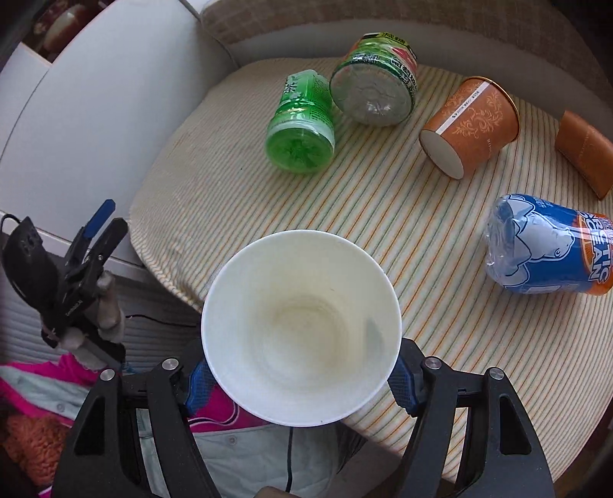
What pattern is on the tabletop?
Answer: thin colored stripes
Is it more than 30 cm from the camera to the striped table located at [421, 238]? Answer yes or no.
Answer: No
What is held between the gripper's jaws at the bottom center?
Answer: a white cup
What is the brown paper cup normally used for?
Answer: holding drinks
